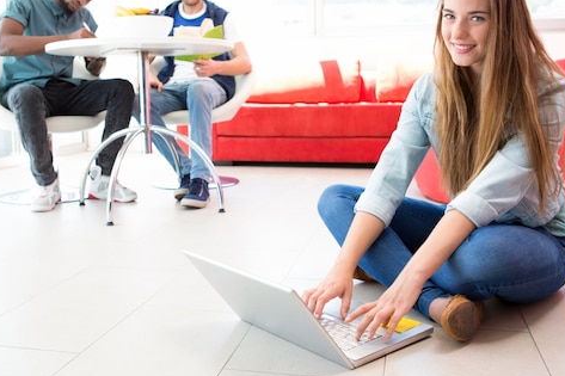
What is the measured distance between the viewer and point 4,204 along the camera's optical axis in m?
2.93

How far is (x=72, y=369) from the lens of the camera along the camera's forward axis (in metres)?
1.24

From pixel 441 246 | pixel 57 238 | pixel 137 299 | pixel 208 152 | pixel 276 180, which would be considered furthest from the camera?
pixel 276 180

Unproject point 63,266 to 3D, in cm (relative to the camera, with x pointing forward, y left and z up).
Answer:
(195, 63, -23)

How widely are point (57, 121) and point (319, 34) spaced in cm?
274

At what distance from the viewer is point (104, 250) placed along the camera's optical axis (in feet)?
7.01

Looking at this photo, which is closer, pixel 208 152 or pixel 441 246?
pixel 441 246

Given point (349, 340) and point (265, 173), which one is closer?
point (349, 340)

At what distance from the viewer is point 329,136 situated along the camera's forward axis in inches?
165

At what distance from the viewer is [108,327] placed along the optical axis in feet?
4.79

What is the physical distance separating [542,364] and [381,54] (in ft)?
12.8

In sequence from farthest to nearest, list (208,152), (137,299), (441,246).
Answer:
(208,152) > (137,299) > (441,246)

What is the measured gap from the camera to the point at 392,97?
4436 mm

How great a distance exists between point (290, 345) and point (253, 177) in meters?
2.46

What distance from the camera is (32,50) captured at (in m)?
2.71

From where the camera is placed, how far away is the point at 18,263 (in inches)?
78.3

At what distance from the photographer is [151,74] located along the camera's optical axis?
3172 mm

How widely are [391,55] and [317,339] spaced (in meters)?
3.75

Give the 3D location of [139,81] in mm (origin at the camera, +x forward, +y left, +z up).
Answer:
(2825, 604, 448)

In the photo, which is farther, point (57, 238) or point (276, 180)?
point (276, 180)

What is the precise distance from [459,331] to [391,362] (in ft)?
0.52

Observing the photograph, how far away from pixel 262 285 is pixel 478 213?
43cm

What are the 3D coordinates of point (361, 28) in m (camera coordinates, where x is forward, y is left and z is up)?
(5.10, -0.59, 1.21)
